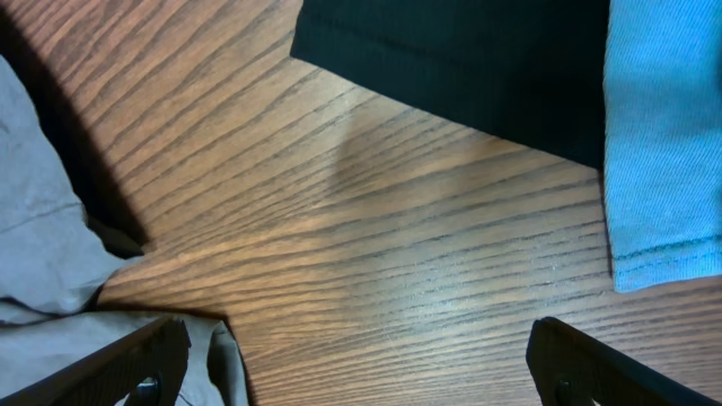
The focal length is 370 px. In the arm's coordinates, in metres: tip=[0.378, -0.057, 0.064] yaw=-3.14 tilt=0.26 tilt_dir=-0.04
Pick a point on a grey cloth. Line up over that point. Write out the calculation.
Grey cloth: at (56, 261)
Going straight down, the gripper lands at: (401, 217)
Offset right in the picture: about -0.207 m
Offset up in the picture: about -0.053 m
Picture right, in the arm's axes = (cos(yaw), sin(yaw)) = (cos(-3.14), sin(-3.14)) = (-1.000, -0.002)
Picture up, in the arm's axes = (-sin(yaw), cos(yaw)) = (0.002, -1.000)
Move = offset right * picture right + offset up * picture up = -0.207 * (-1.000, -0.002) + (-0.053) * (0.002, -1.000) = (0.207, 0.053) m
Target = tip + move = (0.378, -0.057) + (0.207, 0.053) = (0.585, -0.004) m
Length of the move = sqrt(0.207^2 + 0.053^2) = 0.214 m
Lined up already (within 0.02 m)? 0.214 >= 0.02, so no
